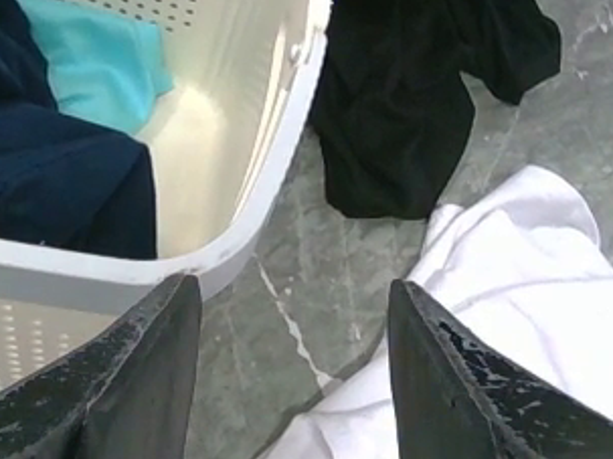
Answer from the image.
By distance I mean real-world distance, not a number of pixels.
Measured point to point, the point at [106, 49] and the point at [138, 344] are 41.6 cm apart.
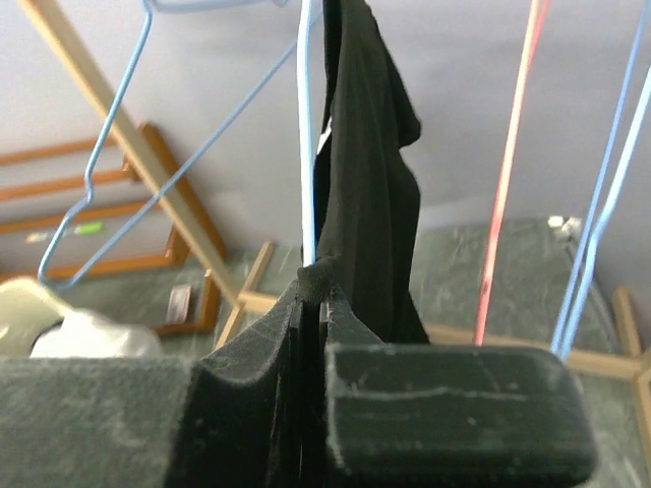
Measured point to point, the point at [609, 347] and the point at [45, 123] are 87.3 cm apart.
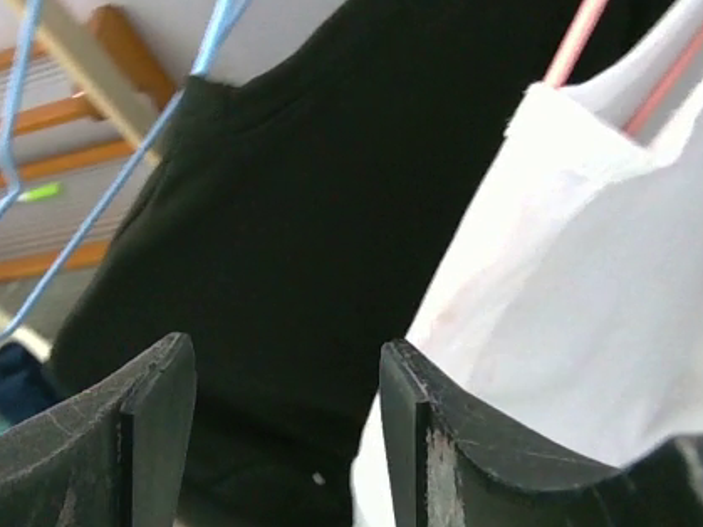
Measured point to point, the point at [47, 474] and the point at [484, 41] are 24.3 cm apart.
